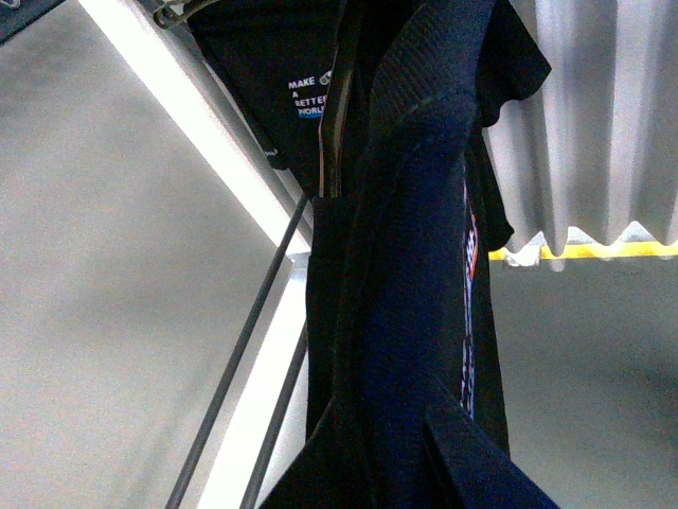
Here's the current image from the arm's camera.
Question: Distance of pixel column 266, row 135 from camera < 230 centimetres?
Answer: yep

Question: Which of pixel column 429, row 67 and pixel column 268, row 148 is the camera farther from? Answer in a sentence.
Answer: Pixel column 268, row 148 is the farther one.

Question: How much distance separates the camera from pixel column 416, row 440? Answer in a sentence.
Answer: It's 6.9 centimetres away.

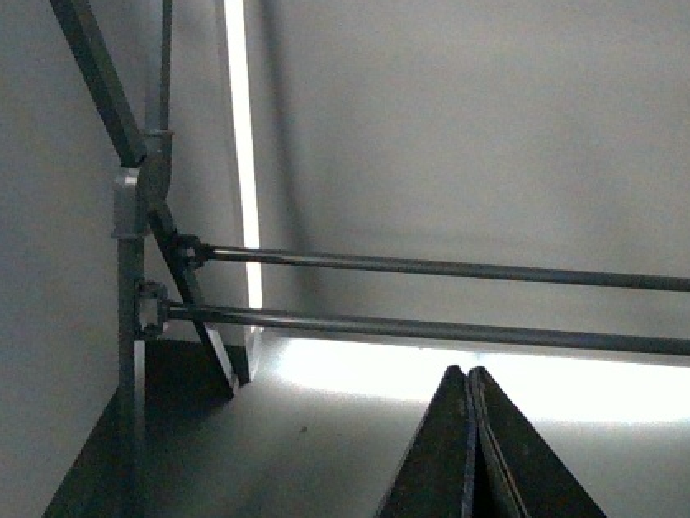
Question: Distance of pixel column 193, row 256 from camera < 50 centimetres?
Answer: nope

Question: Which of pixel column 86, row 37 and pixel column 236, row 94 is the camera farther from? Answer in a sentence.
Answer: Pixel column 236, row 94 is the farther one.

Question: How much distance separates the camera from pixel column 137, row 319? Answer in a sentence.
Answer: It's 96.0 centimetres away.

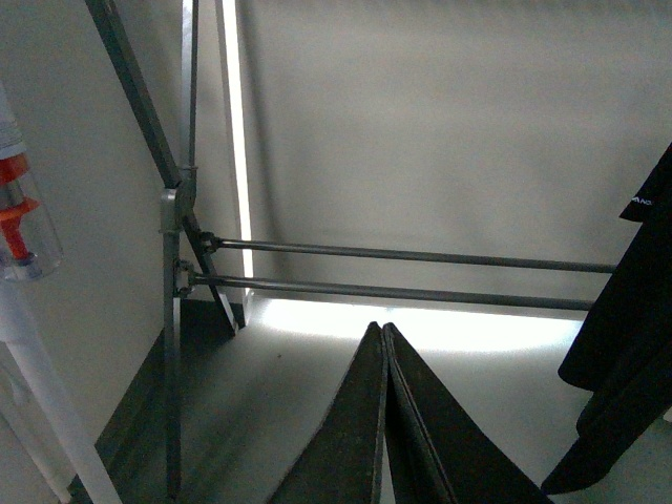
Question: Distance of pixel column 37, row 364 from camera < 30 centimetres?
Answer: nope

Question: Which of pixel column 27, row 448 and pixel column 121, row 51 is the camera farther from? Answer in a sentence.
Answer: Pixel column 27, row 448 is the farther one.

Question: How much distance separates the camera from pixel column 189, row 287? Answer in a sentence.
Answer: It's 98.9 centimetres away.

